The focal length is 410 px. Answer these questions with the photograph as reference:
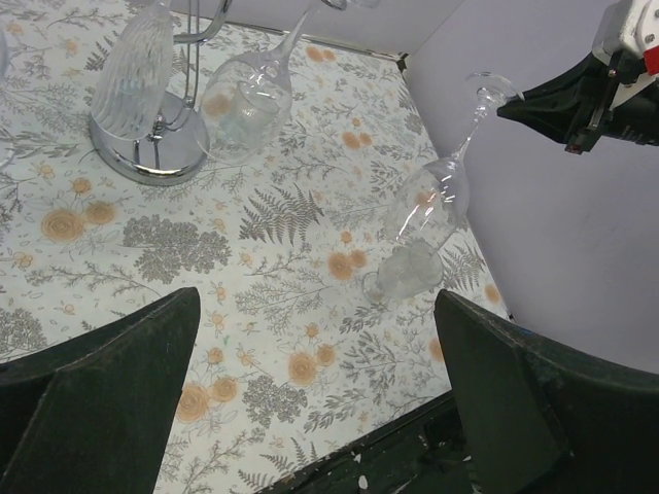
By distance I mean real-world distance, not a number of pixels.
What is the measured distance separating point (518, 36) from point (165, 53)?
2.434ft

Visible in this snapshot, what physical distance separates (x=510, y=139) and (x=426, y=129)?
0.222 metres

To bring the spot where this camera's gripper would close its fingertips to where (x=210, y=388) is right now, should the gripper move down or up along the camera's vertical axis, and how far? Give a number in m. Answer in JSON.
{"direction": "down", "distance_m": 0.137}

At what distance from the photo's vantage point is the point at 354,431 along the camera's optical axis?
0.528 m

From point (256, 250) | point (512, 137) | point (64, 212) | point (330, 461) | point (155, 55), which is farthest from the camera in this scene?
point (512, 137)

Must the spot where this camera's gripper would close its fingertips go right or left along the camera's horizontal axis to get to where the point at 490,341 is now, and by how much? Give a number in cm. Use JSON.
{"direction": "right", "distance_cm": 4.4}

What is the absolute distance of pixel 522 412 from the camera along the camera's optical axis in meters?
0.086

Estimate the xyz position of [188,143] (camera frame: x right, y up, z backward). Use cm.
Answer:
(-17.8, 14.4, -54.0)

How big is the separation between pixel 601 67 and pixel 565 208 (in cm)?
45.6

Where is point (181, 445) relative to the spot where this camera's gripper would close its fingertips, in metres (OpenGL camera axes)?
(-0.144, -0.185, -0.268)

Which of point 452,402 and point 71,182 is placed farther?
point 452,402

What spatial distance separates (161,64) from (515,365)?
0.330 m

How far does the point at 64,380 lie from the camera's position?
2.80 inches

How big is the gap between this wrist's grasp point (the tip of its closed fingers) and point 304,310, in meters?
0.415

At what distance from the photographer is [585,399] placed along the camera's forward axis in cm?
6.5

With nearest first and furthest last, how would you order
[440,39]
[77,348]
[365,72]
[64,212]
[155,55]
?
[77,348]
[155,55]
[64,212]
[365,72]
[440,39]

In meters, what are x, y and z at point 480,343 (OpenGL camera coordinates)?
(0.043, -0.025, -0.108)

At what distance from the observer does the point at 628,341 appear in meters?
0.696

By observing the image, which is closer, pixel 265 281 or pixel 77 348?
pixel 77 348

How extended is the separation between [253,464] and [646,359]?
67.4 cm

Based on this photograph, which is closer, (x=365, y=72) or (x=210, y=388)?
(x=210, y=388)

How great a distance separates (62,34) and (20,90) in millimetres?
112

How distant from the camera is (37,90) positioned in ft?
1.573

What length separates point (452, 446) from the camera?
0.598m

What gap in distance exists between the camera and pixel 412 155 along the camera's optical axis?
83.9 centimetres

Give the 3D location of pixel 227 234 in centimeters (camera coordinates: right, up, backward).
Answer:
(-12.6, 2.2, -54.0)

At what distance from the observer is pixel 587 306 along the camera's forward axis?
738 millimetres
